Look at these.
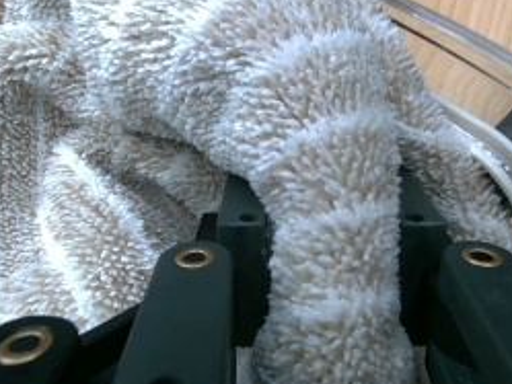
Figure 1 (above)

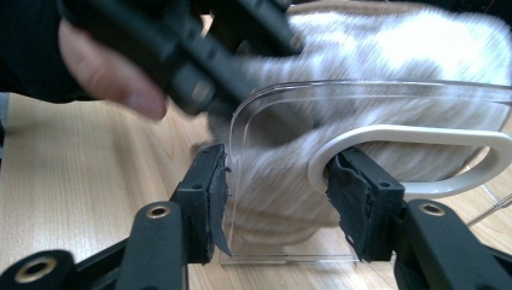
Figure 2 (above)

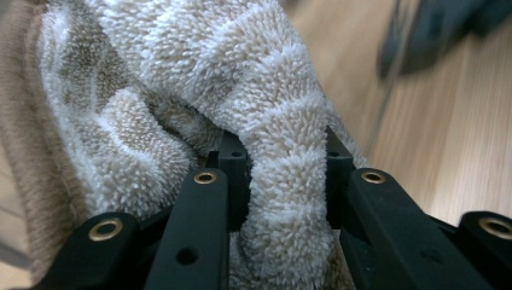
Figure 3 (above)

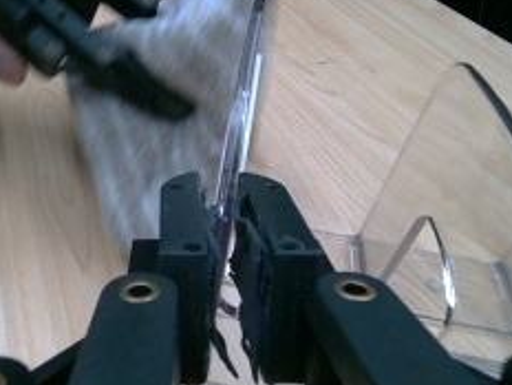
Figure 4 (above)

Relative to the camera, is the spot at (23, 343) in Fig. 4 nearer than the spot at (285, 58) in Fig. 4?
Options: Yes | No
Yes
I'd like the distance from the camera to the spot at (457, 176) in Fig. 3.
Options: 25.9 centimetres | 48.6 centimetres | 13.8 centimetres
13.8 centimetres
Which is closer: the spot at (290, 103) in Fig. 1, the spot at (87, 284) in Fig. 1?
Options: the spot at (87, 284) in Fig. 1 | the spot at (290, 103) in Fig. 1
the spot at (290, 103) in Fig. 1
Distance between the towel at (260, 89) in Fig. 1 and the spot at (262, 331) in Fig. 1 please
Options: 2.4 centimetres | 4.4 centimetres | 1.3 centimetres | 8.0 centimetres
4.4 centimetres
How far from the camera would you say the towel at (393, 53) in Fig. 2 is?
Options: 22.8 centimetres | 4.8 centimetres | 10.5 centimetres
10.5 centimetres
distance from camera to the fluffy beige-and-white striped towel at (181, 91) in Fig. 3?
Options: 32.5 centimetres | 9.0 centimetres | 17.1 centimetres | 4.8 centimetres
9.0 centimetres
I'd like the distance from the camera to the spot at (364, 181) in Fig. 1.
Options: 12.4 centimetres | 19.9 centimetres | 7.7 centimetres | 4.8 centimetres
7.7 centimetres
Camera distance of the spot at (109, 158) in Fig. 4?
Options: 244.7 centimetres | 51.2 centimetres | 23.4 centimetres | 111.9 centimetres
23.4 centimetres
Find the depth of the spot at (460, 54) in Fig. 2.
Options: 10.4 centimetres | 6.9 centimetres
10.4 centimetres
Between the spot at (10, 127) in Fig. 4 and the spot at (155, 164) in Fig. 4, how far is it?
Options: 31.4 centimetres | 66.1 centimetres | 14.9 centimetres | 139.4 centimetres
14.9 centimetres
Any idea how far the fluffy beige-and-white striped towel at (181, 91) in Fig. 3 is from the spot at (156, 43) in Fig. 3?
1.8 centimetres
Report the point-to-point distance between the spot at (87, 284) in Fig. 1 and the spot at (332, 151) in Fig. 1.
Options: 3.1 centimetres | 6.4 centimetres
6.4 centimetres
